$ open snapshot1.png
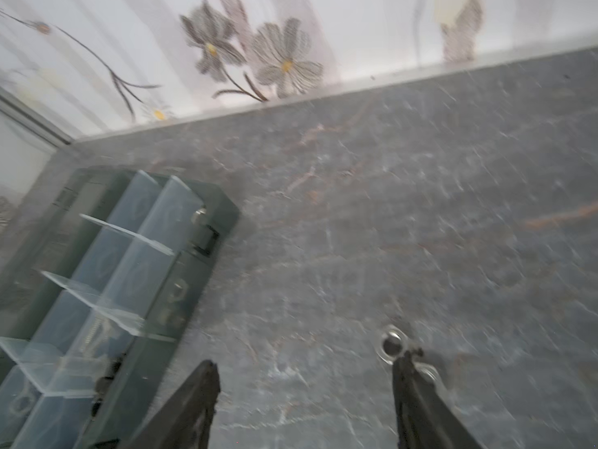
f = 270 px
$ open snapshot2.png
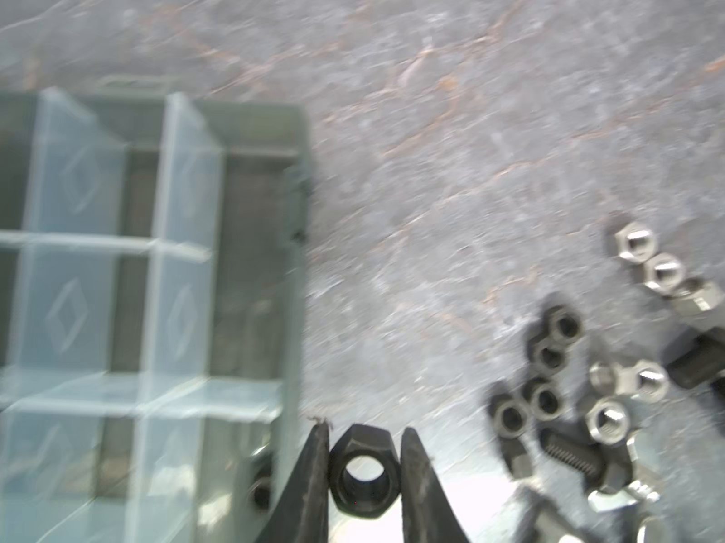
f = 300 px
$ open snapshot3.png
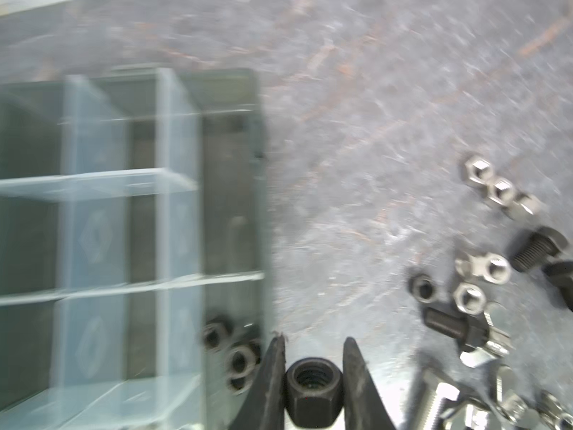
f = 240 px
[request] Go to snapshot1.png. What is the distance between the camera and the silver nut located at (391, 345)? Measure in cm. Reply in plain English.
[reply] 21.8 centimetres or so.
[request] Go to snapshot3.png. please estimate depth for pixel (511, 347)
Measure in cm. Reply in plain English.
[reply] Roughly 18.7 centimetres.
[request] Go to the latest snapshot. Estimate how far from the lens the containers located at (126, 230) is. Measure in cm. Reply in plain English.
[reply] Somewhere near 22.4 centimetres.
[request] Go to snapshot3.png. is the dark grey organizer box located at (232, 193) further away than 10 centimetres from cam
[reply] yes
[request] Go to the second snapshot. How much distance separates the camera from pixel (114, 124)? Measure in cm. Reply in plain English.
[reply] Roughly 17.7 centimetres from the viewpoint.
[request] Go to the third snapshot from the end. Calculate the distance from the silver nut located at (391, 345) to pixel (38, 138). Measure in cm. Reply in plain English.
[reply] Around 76.7 centimetres, point to point.
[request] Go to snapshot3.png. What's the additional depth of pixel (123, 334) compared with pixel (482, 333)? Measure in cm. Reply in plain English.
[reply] Something like 4.1 centimetres.
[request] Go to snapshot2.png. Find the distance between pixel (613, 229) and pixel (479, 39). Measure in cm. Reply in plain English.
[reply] Around 15.2 centimetres, point to point.
